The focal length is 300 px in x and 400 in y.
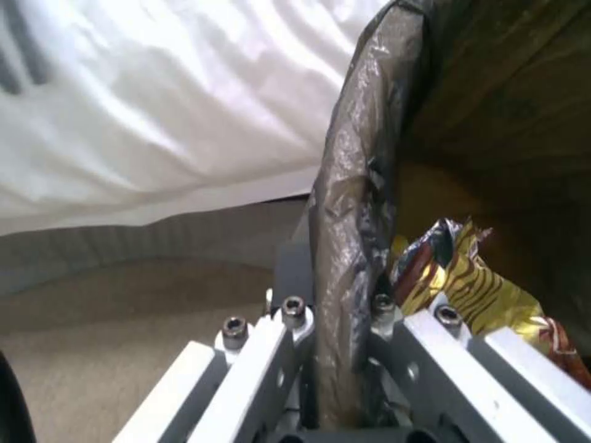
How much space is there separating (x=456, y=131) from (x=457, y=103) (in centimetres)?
2.4

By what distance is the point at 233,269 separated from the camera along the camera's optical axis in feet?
2.344

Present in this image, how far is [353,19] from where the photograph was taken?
0.332 m

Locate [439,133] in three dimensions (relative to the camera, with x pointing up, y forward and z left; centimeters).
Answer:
(4.6, 20.6, -9.9)

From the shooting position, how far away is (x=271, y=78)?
13.62 inches

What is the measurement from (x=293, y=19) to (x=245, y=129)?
10.8 cm

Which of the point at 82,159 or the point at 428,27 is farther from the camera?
the point at 82,159

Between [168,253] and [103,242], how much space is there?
5.44 inches

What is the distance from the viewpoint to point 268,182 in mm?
418

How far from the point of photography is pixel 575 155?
0.596 feet

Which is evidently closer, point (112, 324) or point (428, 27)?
point (428, 27)

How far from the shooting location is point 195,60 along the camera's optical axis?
0.328 metres

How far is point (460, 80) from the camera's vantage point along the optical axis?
0.553 feet

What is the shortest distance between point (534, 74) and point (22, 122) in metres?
0.475

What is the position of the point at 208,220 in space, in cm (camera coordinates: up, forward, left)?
(0.3, 62.7, 17.9)

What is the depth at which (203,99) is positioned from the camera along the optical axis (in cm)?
34.6

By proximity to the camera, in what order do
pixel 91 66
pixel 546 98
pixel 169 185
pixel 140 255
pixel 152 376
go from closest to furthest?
pixel 546 98 → pixel 91 66 → pixel 169 185 → pixel 152 376 → pixel 140 255
